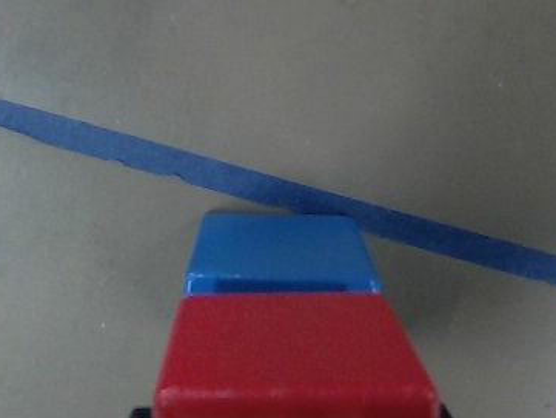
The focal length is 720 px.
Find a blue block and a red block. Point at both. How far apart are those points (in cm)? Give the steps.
Blue block: pixel (248, 253), depth ≈ 19.3 cm
Red block: pixel (296, 400), depth ≈ 12.9 cm
Gap across the image ≈ 2.2 cm
Depth gap = 19.3 - 12.9 = 6.4 cm
Distance = √(gap across the image² + depth gap²) = √(2.2² + 6.4²) = 6.8 cm
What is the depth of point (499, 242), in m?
0.226
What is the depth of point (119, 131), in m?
0.221
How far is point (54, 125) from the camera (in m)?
0.221
